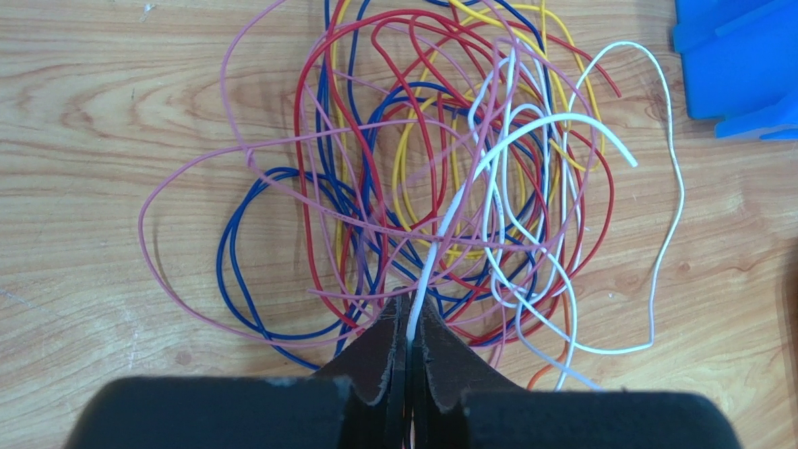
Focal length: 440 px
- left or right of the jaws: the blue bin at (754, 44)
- Measured against the claw, the blue bin at (754, 44) lies right.
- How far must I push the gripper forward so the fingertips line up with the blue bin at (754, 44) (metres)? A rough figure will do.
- For the fingertips to be even with the blue bin at (754, 44), the arm must advance 0.15 m.
